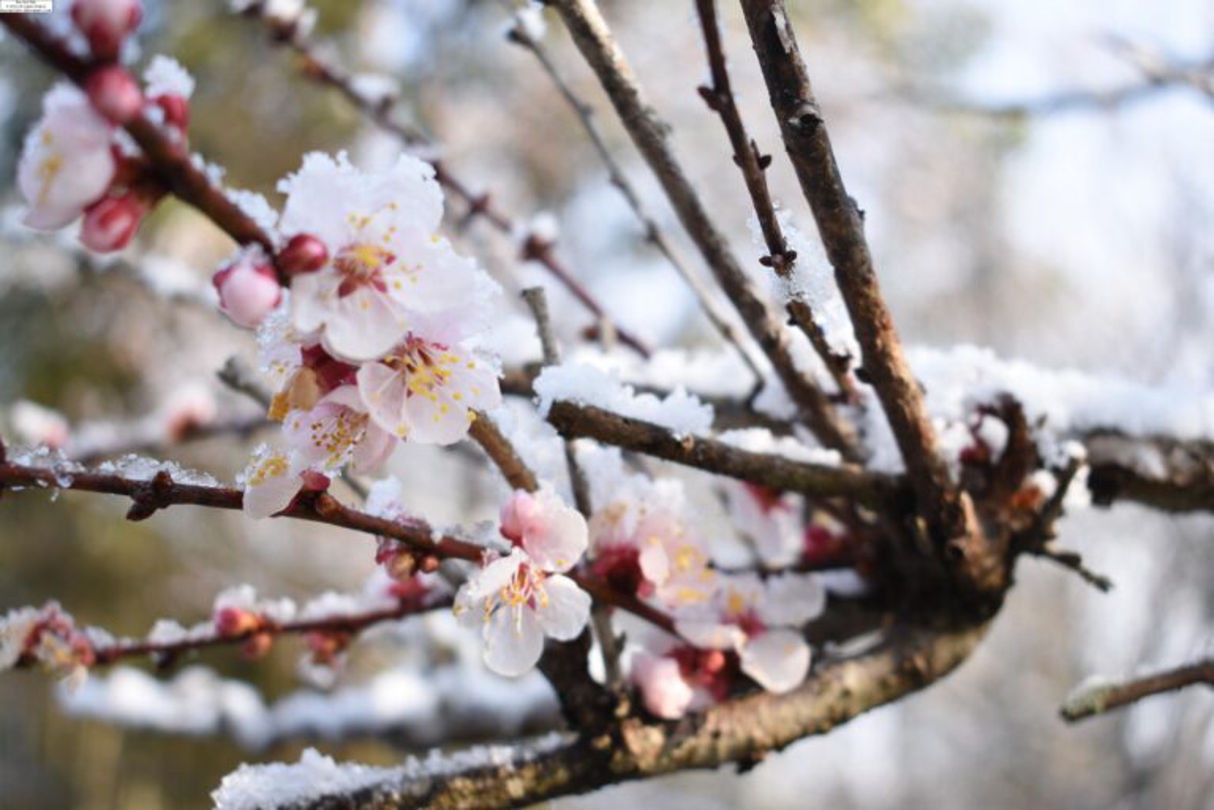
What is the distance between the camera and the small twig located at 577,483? 23.3 centimeters
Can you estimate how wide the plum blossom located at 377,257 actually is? 2.7 centimeters
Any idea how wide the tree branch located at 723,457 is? 0.5 centimeters
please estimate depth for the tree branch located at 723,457 21.8 centimeters
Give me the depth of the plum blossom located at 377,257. 17.3 centimeters
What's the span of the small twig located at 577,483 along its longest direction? 6.8 centimeters
